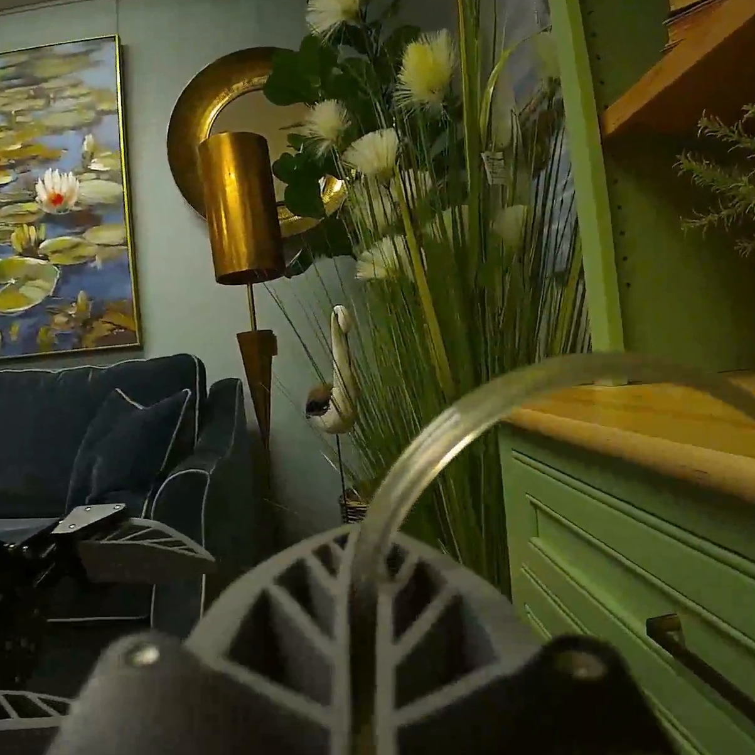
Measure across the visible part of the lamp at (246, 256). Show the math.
Physical size ≈ 86.9 cm
Opposite edges: (230, 132), (269, 423)
Size in the image = √((269 - 230)² + (423 - 132)²) = 294 px
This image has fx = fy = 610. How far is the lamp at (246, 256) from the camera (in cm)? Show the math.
Depth = focal length × physical size / size in the image = 610 × 86.9 / 294 = 180.3 cm
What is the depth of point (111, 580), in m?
0.298
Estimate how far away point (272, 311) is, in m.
2.303
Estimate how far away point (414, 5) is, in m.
2.419
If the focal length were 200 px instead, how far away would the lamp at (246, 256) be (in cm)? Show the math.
Depth = focal length × physical size / size in the image = 200 × 86.9 / 294 = 59.1 cm
